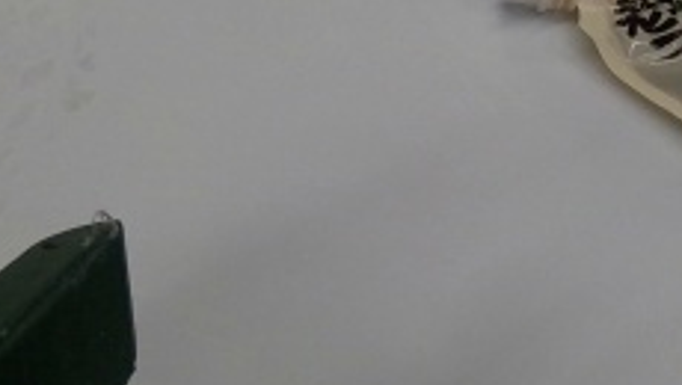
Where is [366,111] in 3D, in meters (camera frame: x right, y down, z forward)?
(0.009, -0.028, 0.225)

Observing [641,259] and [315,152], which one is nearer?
[641,259]

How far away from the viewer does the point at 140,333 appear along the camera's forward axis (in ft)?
0.59

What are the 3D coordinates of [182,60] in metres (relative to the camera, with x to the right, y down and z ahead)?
(-0.063, -0.052, 0.257)

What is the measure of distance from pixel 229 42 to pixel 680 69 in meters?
0.16

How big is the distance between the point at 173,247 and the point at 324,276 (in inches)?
1.95

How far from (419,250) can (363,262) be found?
0.054 ft

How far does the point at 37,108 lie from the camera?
251 mm

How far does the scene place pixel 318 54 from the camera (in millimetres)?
248

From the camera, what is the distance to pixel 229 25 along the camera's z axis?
0.27 meters

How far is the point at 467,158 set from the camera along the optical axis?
204 mm

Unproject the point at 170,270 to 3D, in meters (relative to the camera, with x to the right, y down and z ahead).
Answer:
(-0.051, 0.024, 0.193)

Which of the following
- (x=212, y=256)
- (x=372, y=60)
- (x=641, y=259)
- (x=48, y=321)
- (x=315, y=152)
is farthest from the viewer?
(x=372, y=60)

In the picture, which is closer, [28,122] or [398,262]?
[398,262]

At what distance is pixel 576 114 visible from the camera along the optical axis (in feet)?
0.69

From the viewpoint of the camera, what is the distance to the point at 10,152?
23.6 cm

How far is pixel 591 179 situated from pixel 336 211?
77 millimetres

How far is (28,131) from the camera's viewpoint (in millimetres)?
243

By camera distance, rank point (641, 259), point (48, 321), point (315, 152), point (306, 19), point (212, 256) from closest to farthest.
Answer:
point (48, 321) < point (641, 259) < point (212, 256) < point (315, 152) < point (306, 19)

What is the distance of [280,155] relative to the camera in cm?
21.7

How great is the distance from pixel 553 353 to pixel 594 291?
22 mm

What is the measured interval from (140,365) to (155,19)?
0.535ft

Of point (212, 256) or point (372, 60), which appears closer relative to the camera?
point (212, 256)
